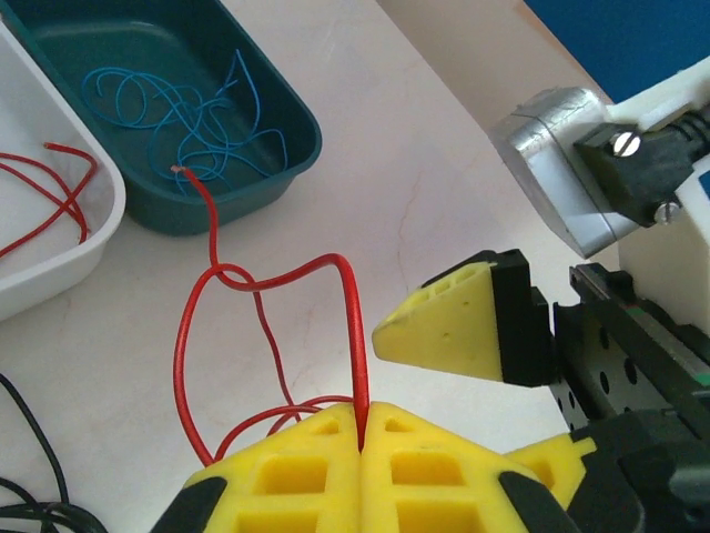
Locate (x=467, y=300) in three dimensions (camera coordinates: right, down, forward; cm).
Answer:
(4.9, 1.5, 18.9)

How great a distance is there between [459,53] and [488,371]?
61.1 cm

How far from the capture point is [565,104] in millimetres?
106

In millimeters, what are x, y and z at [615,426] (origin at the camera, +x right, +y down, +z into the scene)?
(56, 35, 94)

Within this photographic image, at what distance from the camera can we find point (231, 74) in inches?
15.44

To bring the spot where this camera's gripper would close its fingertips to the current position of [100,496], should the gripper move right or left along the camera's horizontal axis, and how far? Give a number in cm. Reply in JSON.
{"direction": "left", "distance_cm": 14.0}

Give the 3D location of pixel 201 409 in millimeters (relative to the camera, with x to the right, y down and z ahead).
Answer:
(-99, 92, 278)

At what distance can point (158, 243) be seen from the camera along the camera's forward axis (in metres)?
0.316

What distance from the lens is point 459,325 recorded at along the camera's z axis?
19.4cm

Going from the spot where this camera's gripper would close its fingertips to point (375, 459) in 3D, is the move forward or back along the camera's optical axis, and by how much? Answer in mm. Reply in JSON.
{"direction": "back", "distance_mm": 26}

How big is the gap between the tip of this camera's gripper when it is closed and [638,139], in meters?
0.090

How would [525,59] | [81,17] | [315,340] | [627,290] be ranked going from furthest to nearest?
[525,59], [81,17], [315,340], [627,290]

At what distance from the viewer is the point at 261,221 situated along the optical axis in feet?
1.208

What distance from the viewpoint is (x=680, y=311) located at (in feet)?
0.414

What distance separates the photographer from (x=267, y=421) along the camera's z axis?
29.4 cm

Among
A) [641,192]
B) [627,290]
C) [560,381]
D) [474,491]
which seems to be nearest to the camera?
[474,491]

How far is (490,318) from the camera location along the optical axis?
0.625ft

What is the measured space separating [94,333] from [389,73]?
47.5 centimetres

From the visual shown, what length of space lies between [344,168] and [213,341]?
0.229m

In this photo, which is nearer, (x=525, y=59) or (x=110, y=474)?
(x=110, y=474)

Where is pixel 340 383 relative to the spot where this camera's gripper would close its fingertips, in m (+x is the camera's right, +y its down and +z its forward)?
(-0.013, 0.055, 0.239)

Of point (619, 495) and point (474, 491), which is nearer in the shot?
point (474, 491)

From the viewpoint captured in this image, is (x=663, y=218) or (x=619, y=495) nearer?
(x=619, y=495)

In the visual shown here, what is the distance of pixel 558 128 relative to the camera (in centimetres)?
10.5

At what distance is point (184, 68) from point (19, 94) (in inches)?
6.02

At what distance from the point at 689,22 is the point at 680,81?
1.798 ft

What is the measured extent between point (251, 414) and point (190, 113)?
0.857 feet
